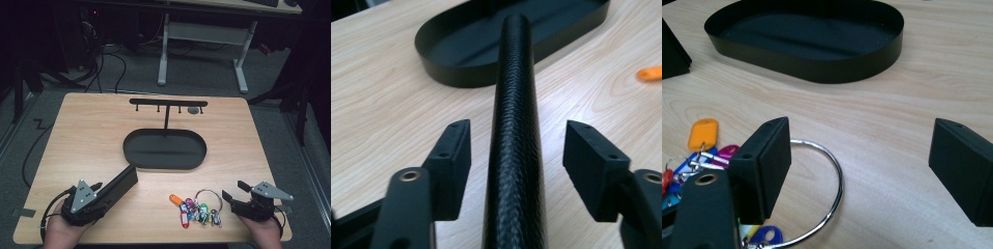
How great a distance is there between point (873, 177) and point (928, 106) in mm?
88

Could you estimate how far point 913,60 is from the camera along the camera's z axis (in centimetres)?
24.8

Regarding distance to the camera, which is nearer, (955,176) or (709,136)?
(955,176)

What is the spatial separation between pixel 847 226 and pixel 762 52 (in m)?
0.21

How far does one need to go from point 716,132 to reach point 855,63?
146 millimetres

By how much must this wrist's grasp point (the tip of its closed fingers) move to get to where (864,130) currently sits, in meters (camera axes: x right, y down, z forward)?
(0.016, -0.002, 0.079)

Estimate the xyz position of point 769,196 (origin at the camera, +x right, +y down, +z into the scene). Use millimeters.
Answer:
(-19, 24, 75)

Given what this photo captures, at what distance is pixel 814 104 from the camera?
0.22 meters

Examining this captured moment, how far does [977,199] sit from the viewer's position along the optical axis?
68mm

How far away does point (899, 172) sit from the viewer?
0.521 ft

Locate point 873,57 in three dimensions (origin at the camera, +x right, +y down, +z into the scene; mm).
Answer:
(46, -67, 222)

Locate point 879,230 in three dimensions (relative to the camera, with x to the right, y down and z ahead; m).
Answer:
(0.032, 0.065, 0.135)

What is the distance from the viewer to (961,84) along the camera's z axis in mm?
211

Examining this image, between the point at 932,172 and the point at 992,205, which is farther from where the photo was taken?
the point at 932,172

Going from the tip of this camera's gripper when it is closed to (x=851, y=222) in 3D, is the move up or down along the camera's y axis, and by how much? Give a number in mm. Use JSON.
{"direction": "down", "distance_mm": 55}

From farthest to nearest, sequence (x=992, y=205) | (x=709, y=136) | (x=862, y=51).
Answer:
(x=862, y=51) > (x=709, y=136) > (x=992, y=205)

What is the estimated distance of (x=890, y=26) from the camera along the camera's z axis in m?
0.29

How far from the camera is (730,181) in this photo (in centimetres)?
6.9

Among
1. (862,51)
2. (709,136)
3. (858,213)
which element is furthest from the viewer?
(862,51)

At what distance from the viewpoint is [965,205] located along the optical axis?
73mm

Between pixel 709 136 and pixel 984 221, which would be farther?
pixel 709 136

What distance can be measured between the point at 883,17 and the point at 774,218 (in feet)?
0.91

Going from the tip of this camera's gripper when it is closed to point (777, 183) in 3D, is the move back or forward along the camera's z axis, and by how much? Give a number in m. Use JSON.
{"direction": "back", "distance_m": 0.028}

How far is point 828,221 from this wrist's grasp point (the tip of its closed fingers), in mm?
60

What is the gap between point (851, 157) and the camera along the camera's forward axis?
17.4 centimetres

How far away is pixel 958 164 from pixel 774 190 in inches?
2.60

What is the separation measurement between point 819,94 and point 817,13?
196 millimetres
